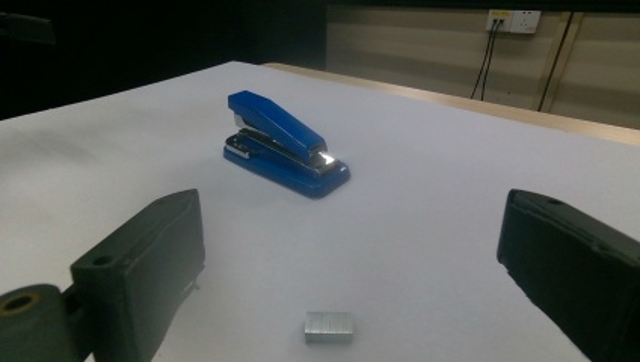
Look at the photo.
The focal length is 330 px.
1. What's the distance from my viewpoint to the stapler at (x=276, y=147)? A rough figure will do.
Roughly 30 cm from the viewpoint.
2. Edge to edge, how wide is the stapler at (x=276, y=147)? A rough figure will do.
roughly 6 cm
